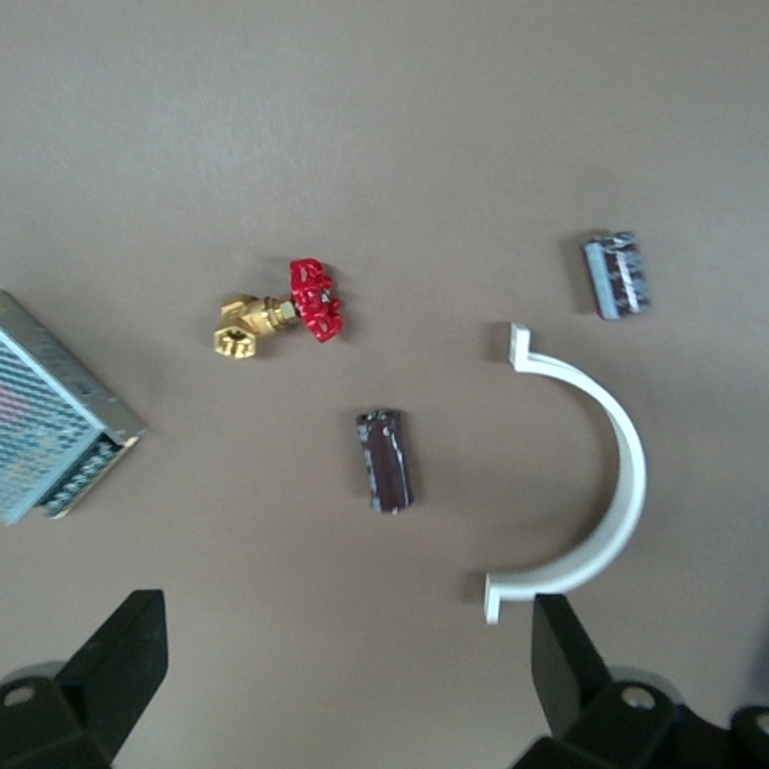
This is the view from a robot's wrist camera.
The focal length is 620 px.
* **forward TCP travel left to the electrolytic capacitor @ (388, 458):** 23.7cm
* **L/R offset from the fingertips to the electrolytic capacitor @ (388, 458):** right: 1.0cm
